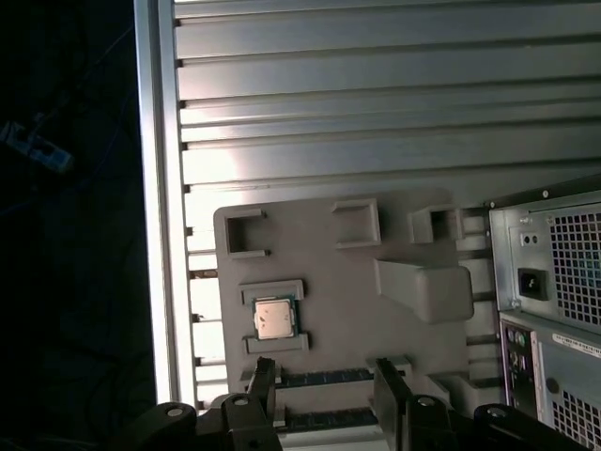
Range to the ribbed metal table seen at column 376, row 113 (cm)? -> 35.2 centimeters.
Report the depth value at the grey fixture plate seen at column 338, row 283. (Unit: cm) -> 33.8 centimeters.
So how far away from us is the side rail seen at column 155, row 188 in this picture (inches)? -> 13.6 inches.
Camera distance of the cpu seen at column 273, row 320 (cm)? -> 32.3 centimeters.
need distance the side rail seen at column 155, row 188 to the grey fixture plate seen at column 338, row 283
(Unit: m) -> 0.191 meters.
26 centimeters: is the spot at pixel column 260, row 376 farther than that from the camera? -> No.
